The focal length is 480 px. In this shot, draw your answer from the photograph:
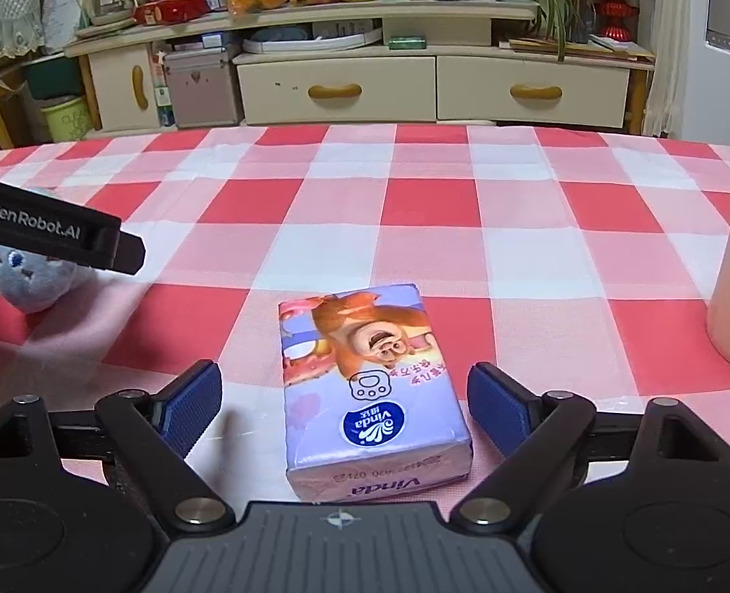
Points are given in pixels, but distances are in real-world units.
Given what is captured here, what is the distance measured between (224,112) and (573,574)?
4.486 feet

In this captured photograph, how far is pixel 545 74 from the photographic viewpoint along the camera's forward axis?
1.08 m

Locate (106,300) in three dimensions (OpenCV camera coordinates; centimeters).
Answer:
(-12.5, 0.4, 21.4)

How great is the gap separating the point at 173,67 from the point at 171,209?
3.706 feet

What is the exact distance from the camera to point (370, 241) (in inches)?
9.45

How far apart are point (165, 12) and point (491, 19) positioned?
871 mm

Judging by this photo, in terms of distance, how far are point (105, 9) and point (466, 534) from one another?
5.577ft

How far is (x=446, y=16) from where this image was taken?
1.05 m

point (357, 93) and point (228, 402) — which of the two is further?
point (357, 93)

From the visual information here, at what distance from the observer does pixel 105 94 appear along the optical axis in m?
1.27

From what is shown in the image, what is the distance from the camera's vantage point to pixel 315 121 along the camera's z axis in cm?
122.5

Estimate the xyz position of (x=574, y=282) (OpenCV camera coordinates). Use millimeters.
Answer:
(94, -5, 205)

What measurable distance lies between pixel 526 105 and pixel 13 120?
1801 millimetres

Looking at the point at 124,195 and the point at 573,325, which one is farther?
the point at 124,195

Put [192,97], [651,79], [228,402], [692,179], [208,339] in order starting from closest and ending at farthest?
1. [228,402]
2. [208,339]
3. [692,179]
4. [651,79]
5. [192,97]

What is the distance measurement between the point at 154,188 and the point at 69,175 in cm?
10.8

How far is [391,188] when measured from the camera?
0.28 m

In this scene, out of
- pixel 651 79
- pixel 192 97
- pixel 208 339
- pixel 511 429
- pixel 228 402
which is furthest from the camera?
pixel 192 97

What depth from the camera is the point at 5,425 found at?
70 millimetres

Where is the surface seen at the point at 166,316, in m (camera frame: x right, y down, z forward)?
(-0.087, 0.010, 0.204)

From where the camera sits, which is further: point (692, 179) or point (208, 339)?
point (692, 179)

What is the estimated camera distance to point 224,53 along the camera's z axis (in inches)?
44.66

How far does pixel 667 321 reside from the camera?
0.18 m
